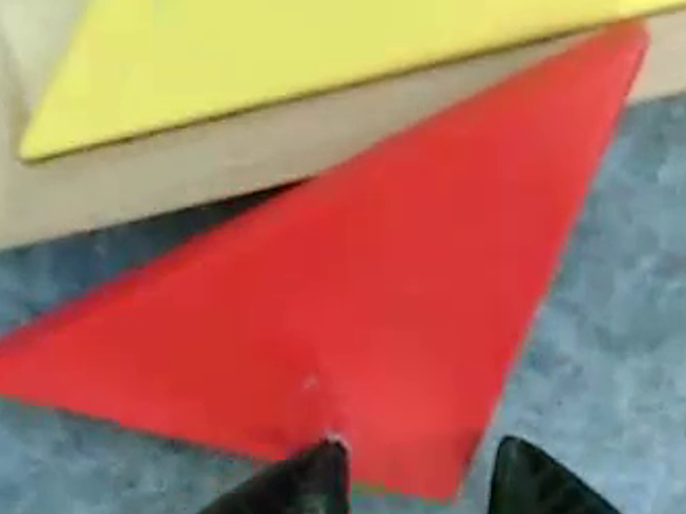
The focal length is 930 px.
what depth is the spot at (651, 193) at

approximately 12.2 cm

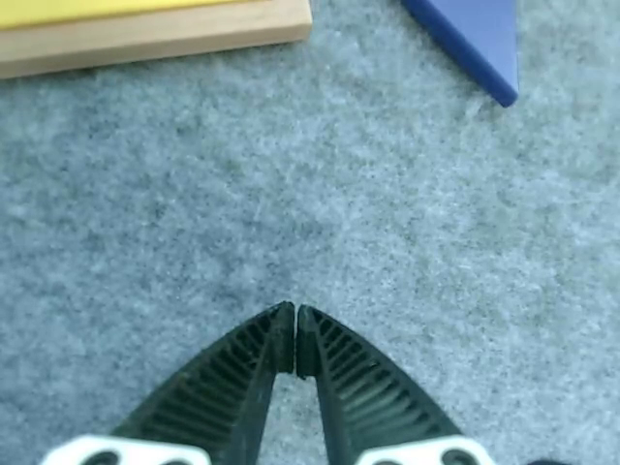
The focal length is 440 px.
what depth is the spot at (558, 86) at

approximately 15.4 cm

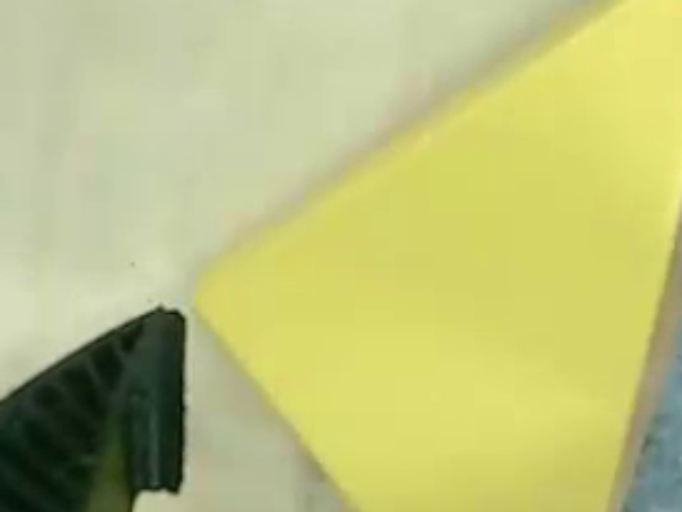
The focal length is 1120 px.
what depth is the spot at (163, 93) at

approximately 12.4 cm

